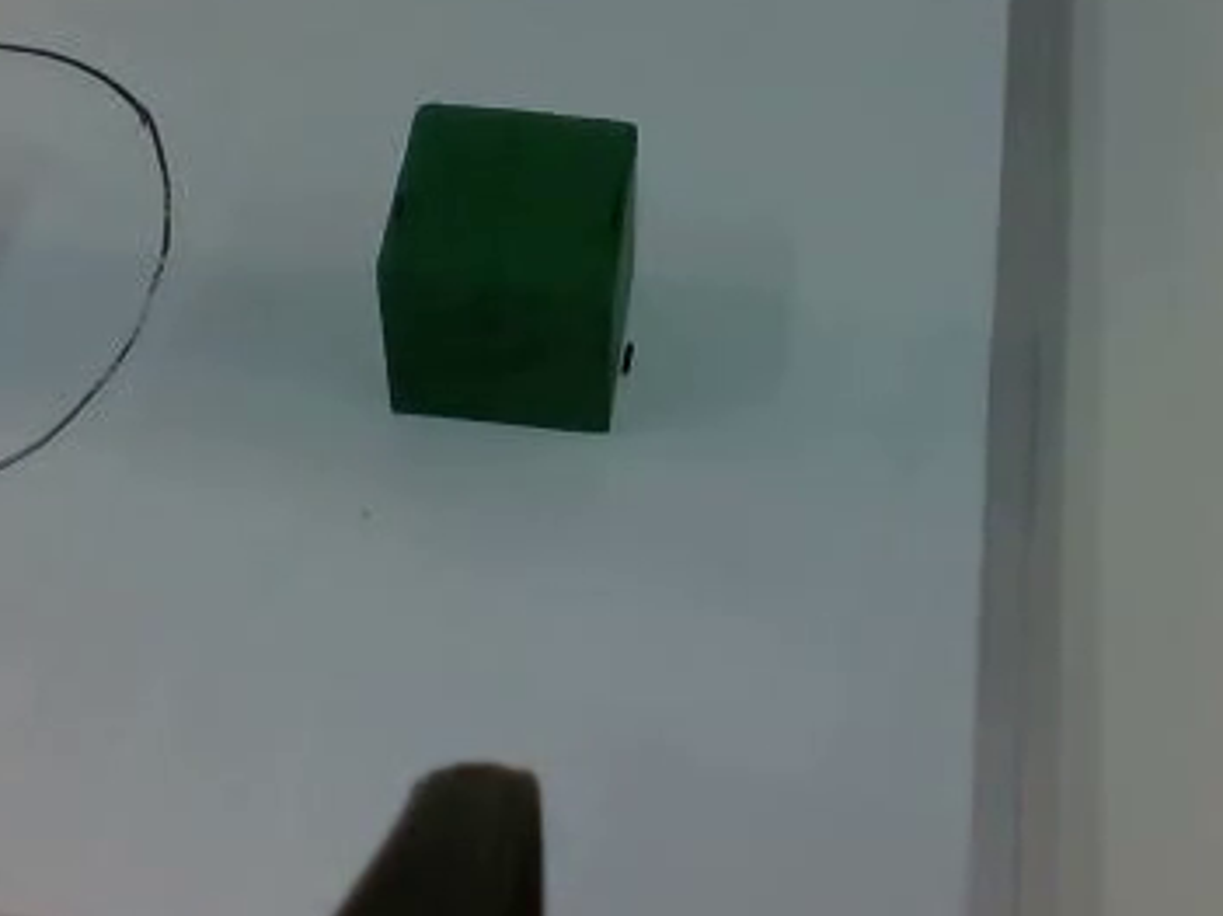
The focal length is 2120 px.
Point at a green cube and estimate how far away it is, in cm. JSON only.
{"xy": [503, 273], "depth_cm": 43.0}
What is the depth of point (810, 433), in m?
0.467
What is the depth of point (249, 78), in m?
0.539
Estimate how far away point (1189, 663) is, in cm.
43.6
